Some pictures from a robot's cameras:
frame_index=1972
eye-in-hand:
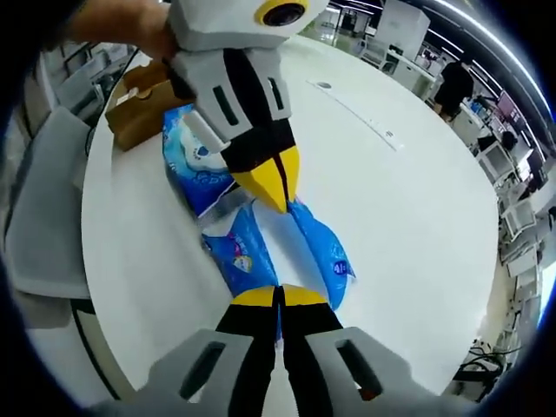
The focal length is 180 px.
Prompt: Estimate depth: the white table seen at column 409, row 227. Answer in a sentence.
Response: Seen from the camera, the white table seen at column 409, row 227 lies at a depth of 21.8 centimetres.

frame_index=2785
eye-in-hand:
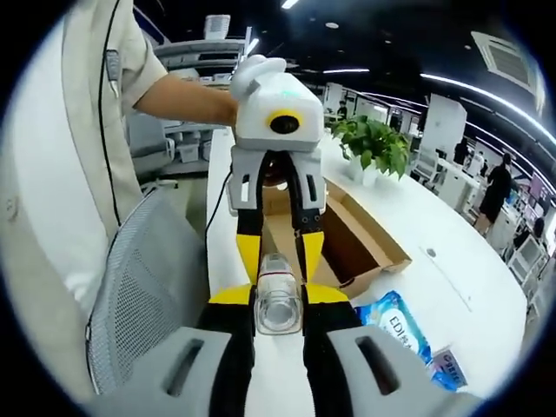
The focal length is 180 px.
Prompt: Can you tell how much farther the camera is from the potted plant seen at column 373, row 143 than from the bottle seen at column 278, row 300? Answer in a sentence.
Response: Measured from the camera, the potted plant seen at column 373, row 143 sits behind the bottle seen at column 278, row 300 by 52.5 centimetres.

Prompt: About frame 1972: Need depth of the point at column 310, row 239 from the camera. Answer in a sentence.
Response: The point at column 310, row 239 lies at roughly 14.8 centimetres from the camera.

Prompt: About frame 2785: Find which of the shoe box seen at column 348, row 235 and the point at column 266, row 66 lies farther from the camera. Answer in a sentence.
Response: When the shoe box seen at column 348, row 235 and the point at column 266, row 66 are compared by camera distance, the farther is the shoe box seen at column 348, row 235.

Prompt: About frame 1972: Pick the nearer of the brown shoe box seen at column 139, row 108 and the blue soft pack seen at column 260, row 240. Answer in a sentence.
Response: Between the brown shoe box seen at column 139, row 108 and the blue soft pack seen at column 260, row 240, the one more in the foreground is the blue soft pack.

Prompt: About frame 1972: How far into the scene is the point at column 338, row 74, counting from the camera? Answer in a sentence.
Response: The distance from the camera to the point at column 338, row 74 is 46.5 centimetres.

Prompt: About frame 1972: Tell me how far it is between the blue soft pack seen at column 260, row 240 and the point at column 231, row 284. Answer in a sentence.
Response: The real-world distance between the blue soft pack seen at column 260, row 240 and the point at column 231, row 284 is approximately 5.2 centimetres.

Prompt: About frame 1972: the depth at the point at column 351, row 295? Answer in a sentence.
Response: The picture puts the point at column 351, row 295 at a depth of 17.0 centimetres.

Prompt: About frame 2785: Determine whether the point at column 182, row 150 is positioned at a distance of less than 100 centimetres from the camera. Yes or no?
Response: No

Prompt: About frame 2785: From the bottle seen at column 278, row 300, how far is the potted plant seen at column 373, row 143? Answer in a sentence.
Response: The estimated distance from the potted plant seen at column 373, row 143 to the bottle seen at column 278, row 300 is 70.4 centimetres.

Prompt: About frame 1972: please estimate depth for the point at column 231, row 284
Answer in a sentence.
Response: The distance between the lens and the point at column 231, row 284 is 14.8 centimetres.

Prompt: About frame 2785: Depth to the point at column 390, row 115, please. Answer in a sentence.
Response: The z-distance from the camera to the point at column 390, row 115 is 470.8 centimetres.

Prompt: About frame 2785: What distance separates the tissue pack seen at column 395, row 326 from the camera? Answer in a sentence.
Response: The tissue pack seen at column 395, row 326 lies at roughly 20.6 centimetres from the camera.

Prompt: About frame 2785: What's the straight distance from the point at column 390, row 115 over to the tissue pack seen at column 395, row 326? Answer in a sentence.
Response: A string stretched from the point at column 390, row 115 to the tissue pack seen at column 395, row 326 would measure 654.4 centimetres.

